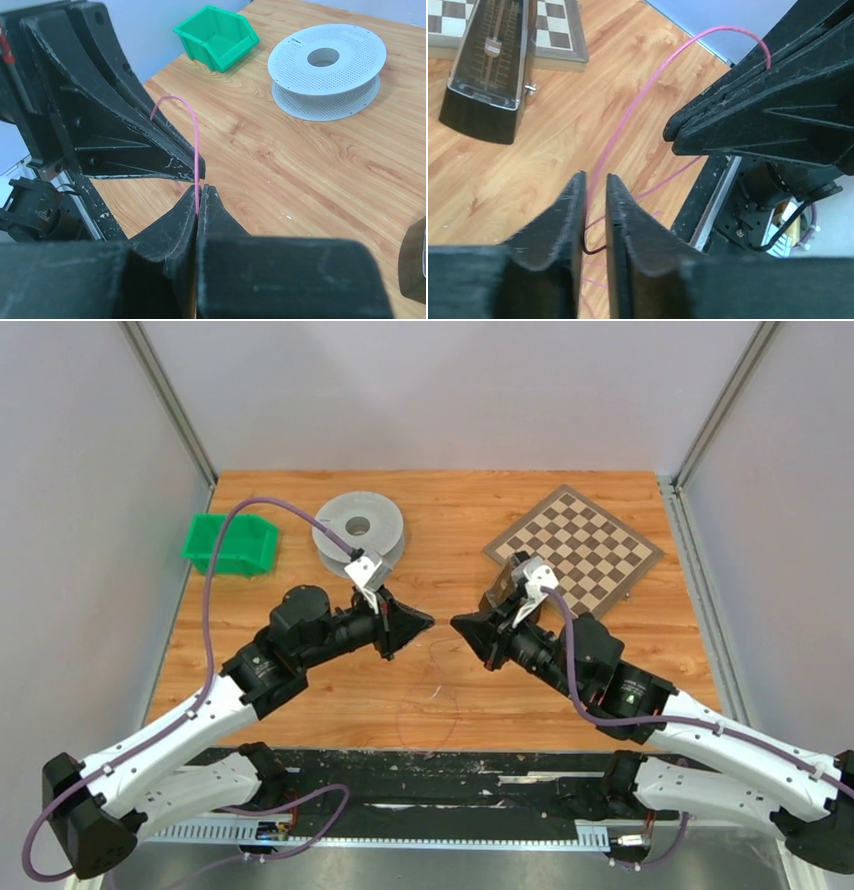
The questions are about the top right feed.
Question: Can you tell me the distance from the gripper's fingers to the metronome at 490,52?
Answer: ~24.4 cm

